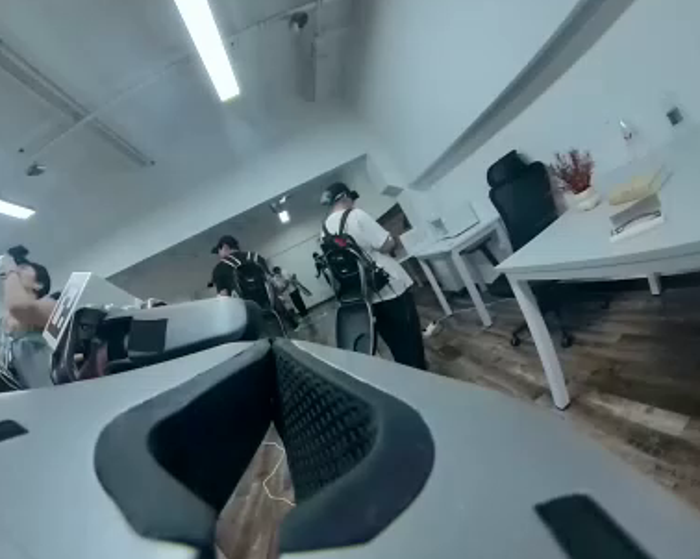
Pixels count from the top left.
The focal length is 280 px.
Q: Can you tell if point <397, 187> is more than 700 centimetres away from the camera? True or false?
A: False
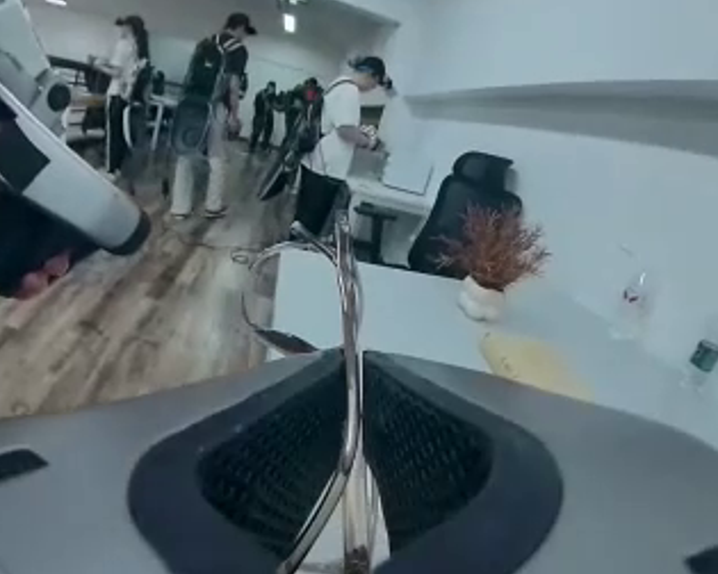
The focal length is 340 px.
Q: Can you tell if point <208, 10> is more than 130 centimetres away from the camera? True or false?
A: True
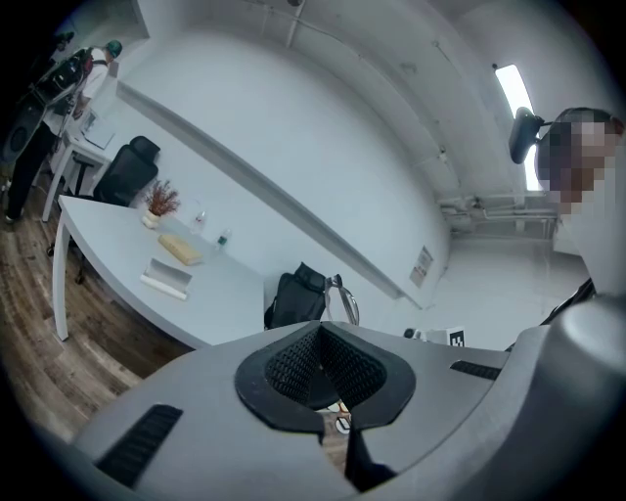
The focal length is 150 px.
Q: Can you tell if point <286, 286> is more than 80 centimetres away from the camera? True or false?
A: True
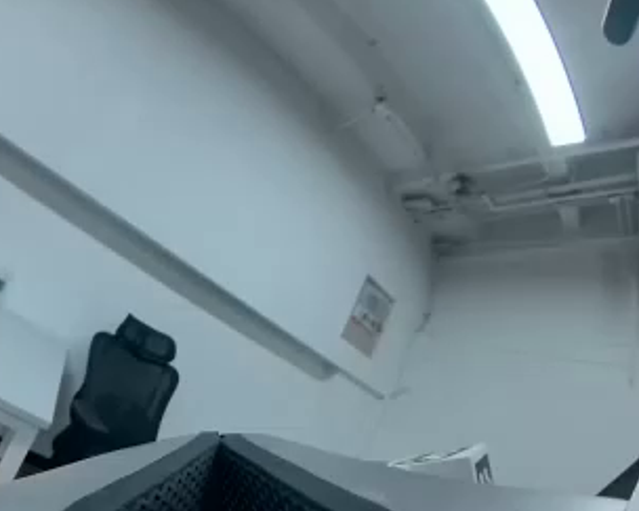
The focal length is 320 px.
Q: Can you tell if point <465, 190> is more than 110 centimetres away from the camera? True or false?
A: True
